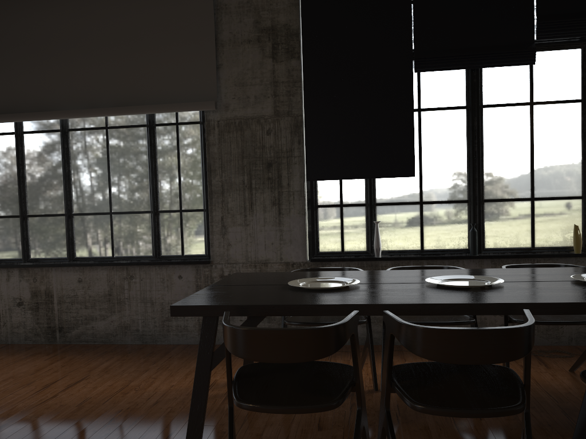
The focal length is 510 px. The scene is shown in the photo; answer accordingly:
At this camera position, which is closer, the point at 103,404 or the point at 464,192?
the point at 103,404

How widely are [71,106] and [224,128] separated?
6.16 ft

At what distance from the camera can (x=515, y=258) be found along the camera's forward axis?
5.46 m

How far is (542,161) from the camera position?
552 cm

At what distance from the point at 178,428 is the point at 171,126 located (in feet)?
12.0

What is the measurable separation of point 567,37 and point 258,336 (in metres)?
4.92

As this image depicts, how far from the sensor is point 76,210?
626 cm

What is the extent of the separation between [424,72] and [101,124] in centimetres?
385

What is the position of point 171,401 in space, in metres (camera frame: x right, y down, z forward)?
(-1.01, 1.38, 4.22)

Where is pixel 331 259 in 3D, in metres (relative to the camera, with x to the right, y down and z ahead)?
(0.44, 0.27, 5.72)

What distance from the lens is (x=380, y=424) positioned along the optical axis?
115 inches

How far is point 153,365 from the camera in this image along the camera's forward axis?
5.25 m

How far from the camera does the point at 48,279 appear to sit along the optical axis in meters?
6.25

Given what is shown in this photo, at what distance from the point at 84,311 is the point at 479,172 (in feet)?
16.1

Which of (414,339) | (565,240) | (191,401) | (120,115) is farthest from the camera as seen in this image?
(120,115)

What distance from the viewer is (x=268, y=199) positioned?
19.2 ft

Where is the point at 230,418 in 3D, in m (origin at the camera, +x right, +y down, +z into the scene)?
(-0.36, 1.05, 2.92)

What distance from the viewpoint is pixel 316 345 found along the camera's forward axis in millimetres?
2445

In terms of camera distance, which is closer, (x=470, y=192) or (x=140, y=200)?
(x=470, y=192)

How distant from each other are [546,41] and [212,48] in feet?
12.0

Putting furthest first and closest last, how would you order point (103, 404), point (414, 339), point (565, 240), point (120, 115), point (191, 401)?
point (120, 115) → point (565, 240) → point (103, 404) → point (191, 401) → point (414, 339)

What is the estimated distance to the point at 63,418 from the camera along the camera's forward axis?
12.9ft

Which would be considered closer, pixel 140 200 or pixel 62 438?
pixel 62 438
